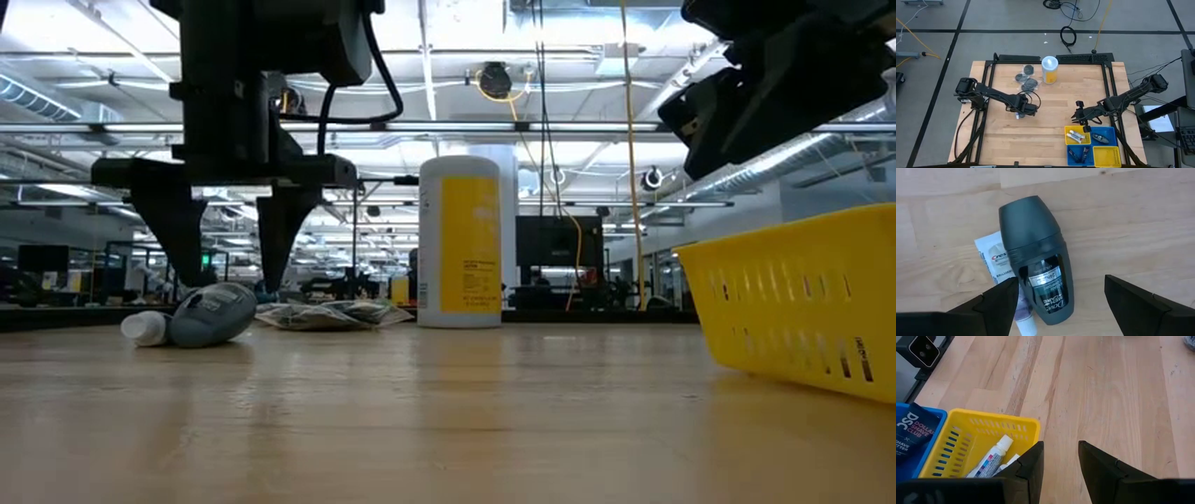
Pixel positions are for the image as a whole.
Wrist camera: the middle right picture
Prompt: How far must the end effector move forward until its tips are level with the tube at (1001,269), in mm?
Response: Estimated 30 millimetres.

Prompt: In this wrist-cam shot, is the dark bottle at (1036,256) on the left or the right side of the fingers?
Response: Left!

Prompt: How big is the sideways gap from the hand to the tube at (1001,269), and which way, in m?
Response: About 0.052 metres to the left, I think.

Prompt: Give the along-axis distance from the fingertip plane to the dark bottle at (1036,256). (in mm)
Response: Looks like 7 millimetres.

